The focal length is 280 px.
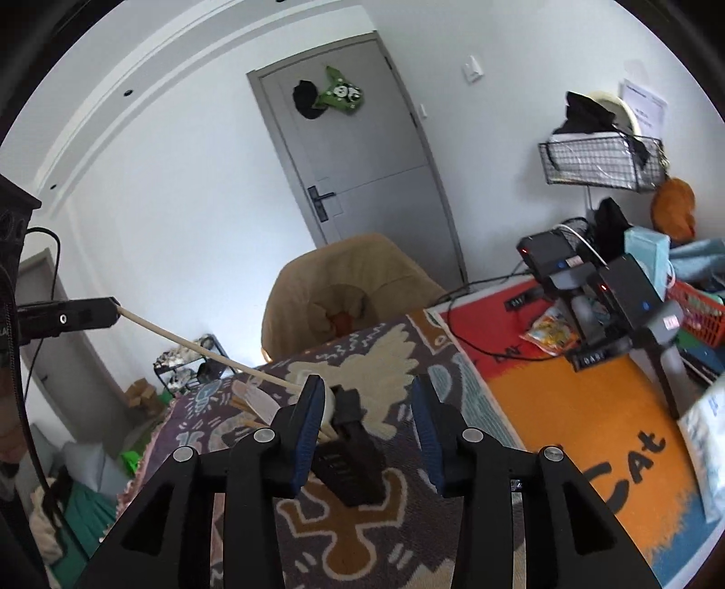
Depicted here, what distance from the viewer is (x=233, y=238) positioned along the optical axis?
1.642 metres

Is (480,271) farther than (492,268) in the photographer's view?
Yes

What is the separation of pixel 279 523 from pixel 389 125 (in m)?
1.835

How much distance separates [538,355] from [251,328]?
1.913 m

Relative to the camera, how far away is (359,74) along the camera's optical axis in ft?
4.119

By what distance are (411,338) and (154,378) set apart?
105.89 inches

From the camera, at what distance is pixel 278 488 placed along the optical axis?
2.54 inches

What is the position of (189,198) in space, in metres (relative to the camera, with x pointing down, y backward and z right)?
(-0.762, -1.489, -1.195)

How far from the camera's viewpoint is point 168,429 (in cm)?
49.8

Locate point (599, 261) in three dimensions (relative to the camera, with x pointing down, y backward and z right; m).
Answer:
(-0.085, -0.340, 0.388)

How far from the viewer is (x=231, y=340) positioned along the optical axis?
1.948 metres

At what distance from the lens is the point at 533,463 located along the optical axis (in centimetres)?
6.3

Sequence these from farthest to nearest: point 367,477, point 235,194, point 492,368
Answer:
point 235,194, point 492,368, point 367,477

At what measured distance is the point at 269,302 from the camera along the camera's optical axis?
0.828 m

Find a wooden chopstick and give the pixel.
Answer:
(203, 351)

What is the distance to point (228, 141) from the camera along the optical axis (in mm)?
1370

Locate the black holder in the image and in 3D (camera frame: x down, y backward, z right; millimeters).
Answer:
[350, 458], at (126, -218, -14)

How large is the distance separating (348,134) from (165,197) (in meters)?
1.325

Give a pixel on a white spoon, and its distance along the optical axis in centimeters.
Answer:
(262, 401), 19.2 centimeters

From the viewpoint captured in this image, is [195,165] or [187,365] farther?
[187,365]
